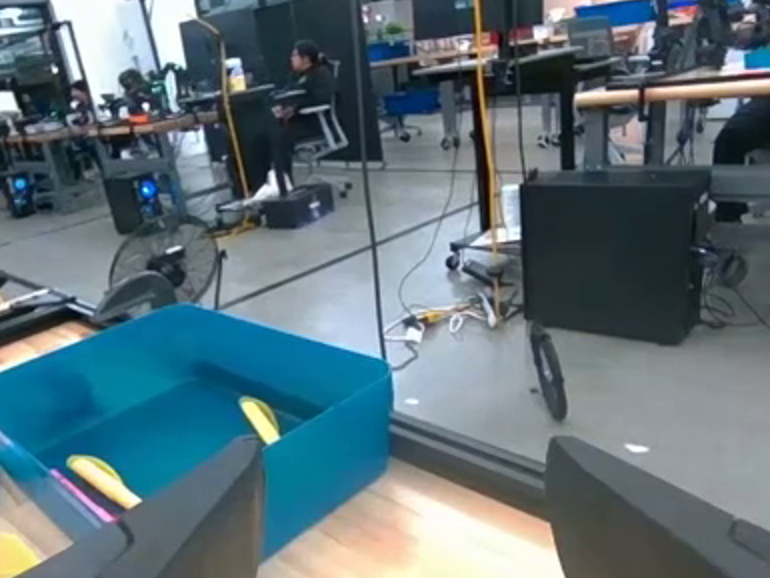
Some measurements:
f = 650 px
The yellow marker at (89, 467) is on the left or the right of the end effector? Left, that's it.
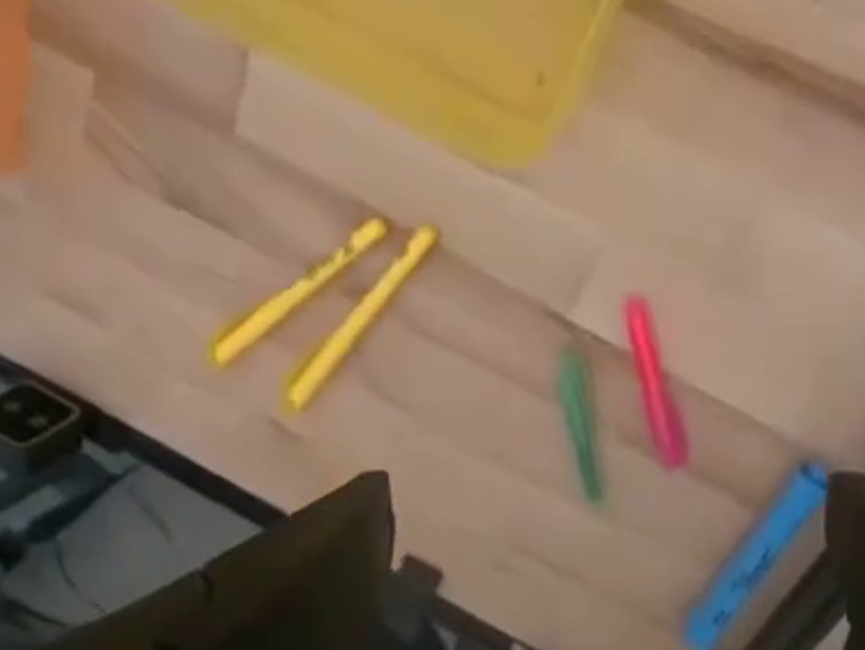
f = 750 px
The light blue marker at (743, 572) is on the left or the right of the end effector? Right, that's it.
